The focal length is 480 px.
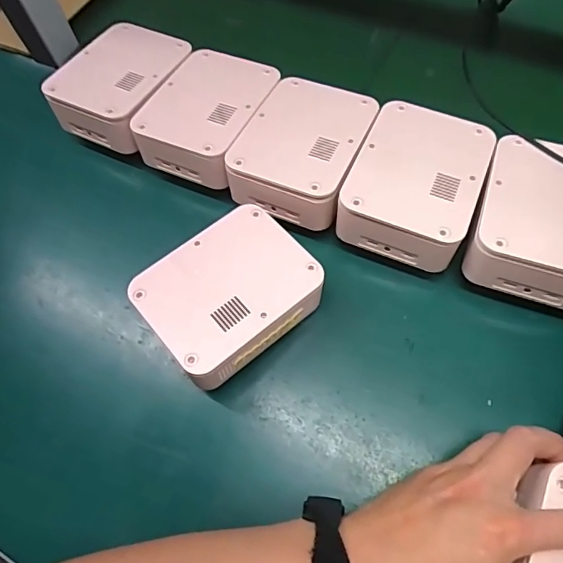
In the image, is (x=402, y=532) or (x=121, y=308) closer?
(x=402, y=532)

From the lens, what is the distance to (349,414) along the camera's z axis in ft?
1.21

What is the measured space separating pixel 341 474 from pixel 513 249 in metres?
0.20

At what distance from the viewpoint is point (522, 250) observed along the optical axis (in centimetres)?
33.6

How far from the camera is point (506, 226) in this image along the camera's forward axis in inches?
13.69

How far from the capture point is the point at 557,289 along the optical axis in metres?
0.34

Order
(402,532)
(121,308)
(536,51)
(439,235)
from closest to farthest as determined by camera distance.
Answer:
(402,532) → (439,235) → (121,308) → (536,51)

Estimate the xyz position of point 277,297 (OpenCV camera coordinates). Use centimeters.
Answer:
(-0.3, 1.1, 35.6)

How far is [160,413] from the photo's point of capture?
382 mm

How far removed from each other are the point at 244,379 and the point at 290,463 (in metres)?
0.07

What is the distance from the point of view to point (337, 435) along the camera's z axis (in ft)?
1.19

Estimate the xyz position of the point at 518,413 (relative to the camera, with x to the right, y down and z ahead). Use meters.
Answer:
(0.172, 0.096, 0.350)

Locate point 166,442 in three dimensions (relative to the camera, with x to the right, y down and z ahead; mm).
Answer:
(-90, 126, 379)

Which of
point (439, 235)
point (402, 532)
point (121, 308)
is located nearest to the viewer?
point (402, 532)

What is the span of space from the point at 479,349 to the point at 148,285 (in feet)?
0.85

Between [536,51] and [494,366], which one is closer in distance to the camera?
[494,366]

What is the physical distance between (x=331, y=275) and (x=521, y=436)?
187 millimetres

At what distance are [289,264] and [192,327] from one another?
86 mm

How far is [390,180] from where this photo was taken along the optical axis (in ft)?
1.23

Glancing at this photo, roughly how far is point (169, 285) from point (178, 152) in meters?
0.13

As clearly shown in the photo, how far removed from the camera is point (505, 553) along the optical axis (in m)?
0.25

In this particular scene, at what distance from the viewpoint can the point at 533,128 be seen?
1.956 feet

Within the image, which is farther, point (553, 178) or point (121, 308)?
point (121, 308)
